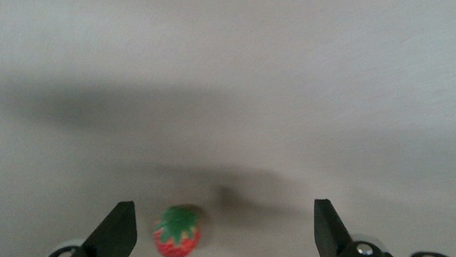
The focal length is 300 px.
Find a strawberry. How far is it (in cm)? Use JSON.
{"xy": [176, 232], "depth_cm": 19.2}
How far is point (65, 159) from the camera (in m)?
0.225
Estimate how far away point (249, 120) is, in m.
0.210
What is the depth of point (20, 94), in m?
0.227
